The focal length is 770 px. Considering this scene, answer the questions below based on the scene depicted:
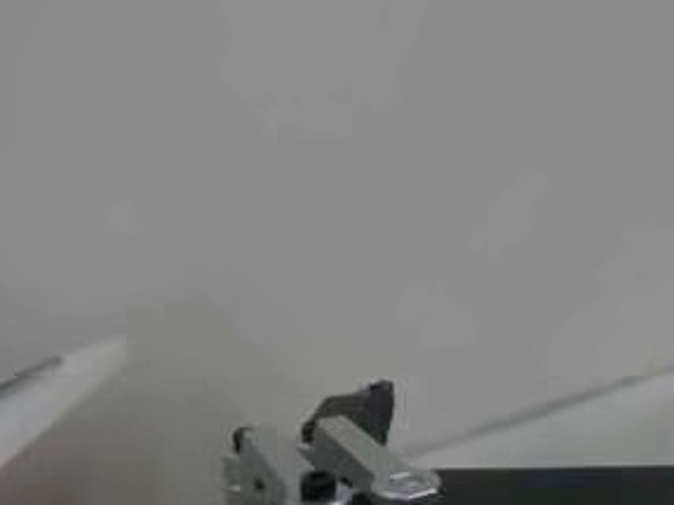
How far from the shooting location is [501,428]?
0.710 metres

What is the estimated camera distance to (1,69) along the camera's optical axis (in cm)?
72.6

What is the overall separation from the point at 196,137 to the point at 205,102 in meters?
0.032

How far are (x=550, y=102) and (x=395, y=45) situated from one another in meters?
0.141

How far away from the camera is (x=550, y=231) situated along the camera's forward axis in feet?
2.189

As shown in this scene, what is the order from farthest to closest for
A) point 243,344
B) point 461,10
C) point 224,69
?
1. point 243,344
2. point 224,69
3. point 461,10

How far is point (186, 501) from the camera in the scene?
0.787 m

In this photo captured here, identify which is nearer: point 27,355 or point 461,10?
point 461,10

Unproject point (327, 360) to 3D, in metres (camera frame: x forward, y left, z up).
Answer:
(0.732, 0.005, -0.098)

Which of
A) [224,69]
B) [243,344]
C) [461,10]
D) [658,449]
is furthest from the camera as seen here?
[243,344]

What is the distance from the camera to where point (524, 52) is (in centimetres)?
63.7

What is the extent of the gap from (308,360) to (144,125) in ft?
0.826

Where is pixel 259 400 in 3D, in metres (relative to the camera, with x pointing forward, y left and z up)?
(0.753, 0.066, -0.136)

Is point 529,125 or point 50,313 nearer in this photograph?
point 529,125

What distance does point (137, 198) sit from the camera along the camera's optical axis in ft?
2.392

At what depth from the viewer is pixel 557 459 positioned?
61.6cm

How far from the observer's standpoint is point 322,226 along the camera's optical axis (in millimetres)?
704

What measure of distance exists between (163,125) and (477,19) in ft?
0.941

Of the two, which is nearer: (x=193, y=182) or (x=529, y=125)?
(x=529, y=125)

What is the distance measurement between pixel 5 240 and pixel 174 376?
7.45 inches

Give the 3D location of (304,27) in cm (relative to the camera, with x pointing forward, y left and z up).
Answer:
(66.8, 2.6, 19.1)

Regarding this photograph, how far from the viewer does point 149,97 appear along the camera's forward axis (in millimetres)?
707

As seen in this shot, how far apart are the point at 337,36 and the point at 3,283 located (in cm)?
37.3
